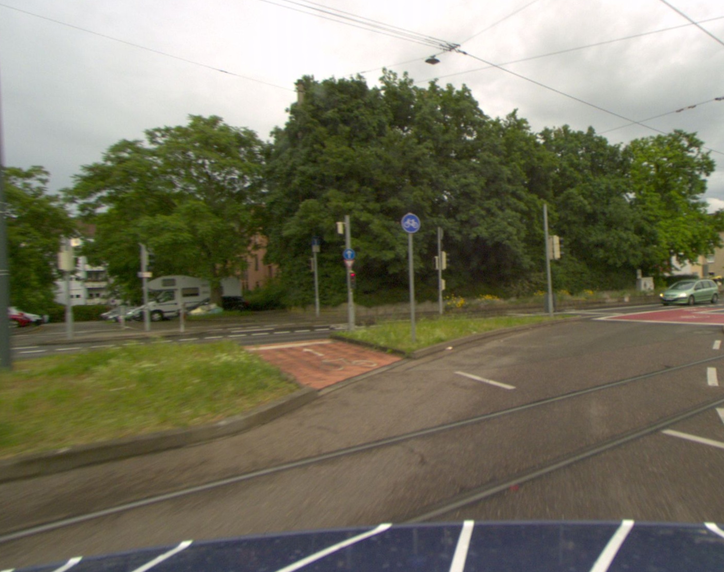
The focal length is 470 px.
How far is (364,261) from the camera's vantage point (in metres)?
22.6

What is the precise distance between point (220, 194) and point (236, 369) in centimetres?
2582

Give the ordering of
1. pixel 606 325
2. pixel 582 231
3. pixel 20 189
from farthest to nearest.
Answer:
pixel 20 189, pixel 582 231, pixel 606 325

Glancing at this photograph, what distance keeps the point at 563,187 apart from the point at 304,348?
2433 cm

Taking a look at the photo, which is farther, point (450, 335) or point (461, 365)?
point (450, 335)

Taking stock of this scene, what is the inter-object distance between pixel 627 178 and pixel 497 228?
18398 mm

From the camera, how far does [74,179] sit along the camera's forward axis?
2818 cm

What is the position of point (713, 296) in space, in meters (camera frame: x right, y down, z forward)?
(21.17, 0.64, 24.53)

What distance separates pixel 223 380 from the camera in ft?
23.2

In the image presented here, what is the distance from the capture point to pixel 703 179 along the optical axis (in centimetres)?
3306

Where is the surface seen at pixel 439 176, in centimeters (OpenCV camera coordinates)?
(415, -571, 2438)

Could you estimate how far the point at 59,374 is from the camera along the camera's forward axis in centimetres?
878

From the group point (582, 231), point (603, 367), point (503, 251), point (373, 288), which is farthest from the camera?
point (582, 231)

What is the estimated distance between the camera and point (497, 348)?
32.5 ft

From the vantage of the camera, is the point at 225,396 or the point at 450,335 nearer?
the point at 225,396

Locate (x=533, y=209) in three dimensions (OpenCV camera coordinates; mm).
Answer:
(10407, -4613, 26950)

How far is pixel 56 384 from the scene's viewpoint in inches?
327

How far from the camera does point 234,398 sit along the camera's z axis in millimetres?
6458

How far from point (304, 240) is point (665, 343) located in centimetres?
1848

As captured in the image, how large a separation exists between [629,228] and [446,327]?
2485 centimetres

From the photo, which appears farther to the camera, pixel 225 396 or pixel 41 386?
pixel 41 386

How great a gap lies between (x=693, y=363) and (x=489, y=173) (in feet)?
61.9

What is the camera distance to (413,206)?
21927 mm
